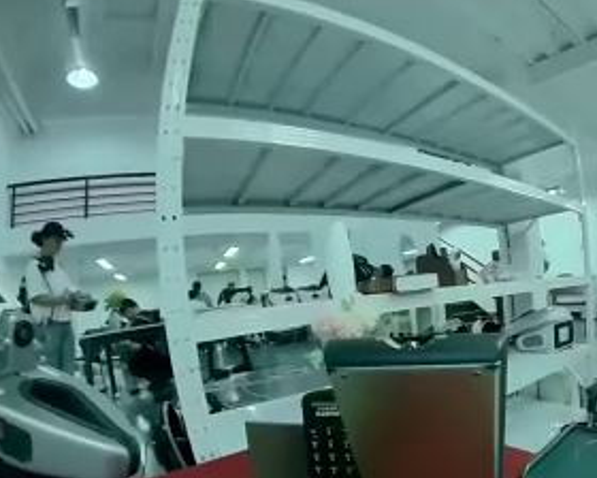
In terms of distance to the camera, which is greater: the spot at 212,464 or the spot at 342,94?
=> the spot at 342,94
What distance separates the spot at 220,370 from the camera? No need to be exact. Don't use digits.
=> four hundred ten centimetres
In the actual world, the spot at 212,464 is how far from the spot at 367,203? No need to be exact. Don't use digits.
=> one hundred twenty-two centimetres
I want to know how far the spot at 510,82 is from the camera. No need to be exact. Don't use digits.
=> two hundred twenty-six centimetres
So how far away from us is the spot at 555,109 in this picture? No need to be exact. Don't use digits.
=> two hundred fifty centimetres
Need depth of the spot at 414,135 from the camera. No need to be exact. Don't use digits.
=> one hundred seventy centimetres
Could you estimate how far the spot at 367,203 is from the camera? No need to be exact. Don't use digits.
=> one hundred fifty-one centimetres
